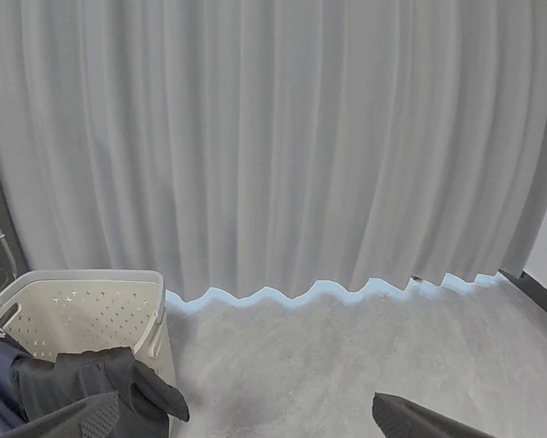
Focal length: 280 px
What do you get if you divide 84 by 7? It equals 12
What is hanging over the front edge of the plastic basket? Dark clothing is draped over the edge of the basket.
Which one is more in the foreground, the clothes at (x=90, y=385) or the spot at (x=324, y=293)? Of the clothes at (x=90, y=385) and the spot at (x=324, y=293), nearest the camera position is the clothes at (x=90, y=385).
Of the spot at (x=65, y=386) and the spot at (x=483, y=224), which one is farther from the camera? Between the spot at (x=483, y=224) and the spot at (x=65, y=386), the more distant from the lens is the spot at (x=483, y=224).
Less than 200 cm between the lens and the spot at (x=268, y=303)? yes
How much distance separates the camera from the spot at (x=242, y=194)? Looking through the camera, the spot at (x=242, y=194) is about 85 cm away.
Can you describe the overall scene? A long, pleated curtain hangs across the background, with light glowing along its wavy bottom edge above a grey floor. A pale perforated basket with dark fabric spilling out stands on the left. Two dark gripper tips poke in at the bottom of the view.
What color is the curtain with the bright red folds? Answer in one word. Grey
